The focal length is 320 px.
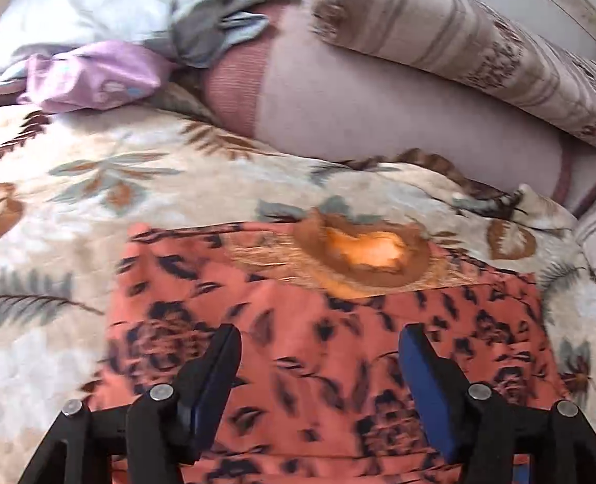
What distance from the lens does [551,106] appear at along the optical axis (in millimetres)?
363

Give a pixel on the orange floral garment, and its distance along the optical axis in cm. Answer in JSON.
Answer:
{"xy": [319, 348], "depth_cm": 25.6}

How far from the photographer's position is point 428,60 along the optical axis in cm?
37.1

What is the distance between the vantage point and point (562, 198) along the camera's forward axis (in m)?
0.562

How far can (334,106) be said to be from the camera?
45.2 centimetres

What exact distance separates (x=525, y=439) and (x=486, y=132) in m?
0.555

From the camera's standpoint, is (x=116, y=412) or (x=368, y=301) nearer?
(x=116, y=412)

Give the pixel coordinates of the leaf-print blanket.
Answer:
(33, 253)

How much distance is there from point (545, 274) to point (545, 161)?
0.259 m

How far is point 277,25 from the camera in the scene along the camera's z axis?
42.1 cm

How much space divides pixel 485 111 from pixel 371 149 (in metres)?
0.226

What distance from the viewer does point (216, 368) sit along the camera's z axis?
8.9cm

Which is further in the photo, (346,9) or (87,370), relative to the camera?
(346,9)

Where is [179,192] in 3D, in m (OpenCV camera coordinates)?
(-0.137, -0.057, 0.350)

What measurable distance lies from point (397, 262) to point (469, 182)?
250 mm

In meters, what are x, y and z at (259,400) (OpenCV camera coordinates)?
(-0.030, 0.117, 0.215)

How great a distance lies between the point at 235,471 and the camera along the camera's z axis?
16.9 cm

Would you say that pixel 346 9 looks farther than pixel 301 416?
Yes

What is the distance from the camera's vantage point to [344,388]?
23.8cm
